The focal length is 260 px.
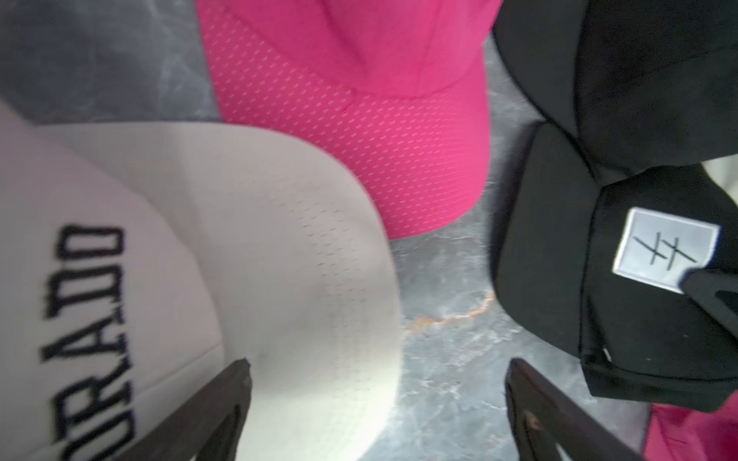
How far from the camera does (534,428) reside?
81 millimetres

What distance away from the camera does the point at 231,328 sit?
10.6 cm

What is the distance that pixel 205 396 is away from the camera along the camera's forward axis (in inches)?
2.92

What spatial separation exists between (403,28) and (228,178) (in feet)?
0.32

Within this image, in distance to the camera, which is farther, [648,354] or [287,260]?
[648,354]

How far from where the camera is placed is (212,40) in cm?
11.6

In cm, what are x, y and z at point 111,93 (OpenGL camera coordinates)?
(-10.9, 5.2, -10.8)

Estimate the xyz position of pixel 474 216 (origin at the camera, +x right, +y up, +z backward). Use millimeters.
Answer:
(76, 7, -191)

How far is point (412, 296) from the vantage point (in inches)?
6.58

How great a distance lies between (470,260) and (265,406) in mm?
149

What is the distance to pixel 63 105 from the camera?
0.335 ft

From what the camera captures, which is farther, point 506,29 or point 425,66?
point 506,29

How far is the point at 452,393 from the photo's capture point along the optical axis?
0.18 metres

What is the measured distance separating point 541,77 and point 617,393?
0.24m

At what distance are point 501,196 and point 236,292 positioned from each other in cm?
19.0

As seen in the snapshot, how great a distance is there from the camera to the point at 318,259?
0.379 ft

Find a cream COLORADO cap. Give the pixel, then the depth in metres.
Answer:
(239,239), 0.108 metres

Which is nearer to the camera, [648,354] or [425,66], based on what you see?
[425,66]
